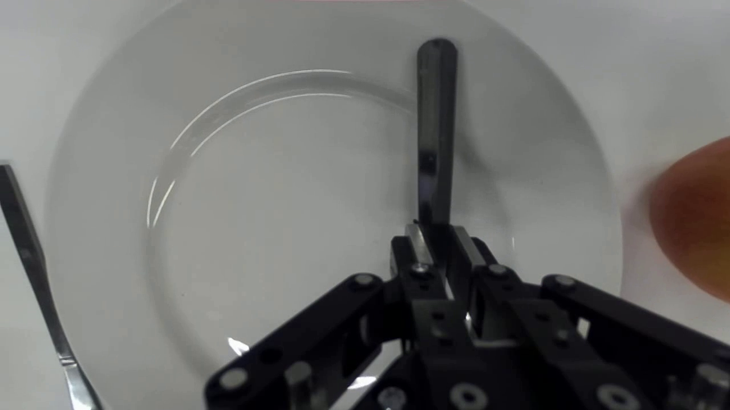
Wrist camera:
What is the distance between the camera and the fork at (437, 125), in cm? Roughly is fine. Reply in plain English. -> The fork at (437, 125) sits 17 centimetres from the camera.
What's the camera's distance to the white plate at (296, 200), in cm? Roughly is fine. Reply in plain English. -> Along the camera's viewing axis, the white plate at (296, 200) is 19 centimetres out.
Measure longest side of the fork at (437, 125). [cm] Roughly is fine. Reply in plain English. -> The longest measurement of the fork at (437, 125) is around 8 centimetres.
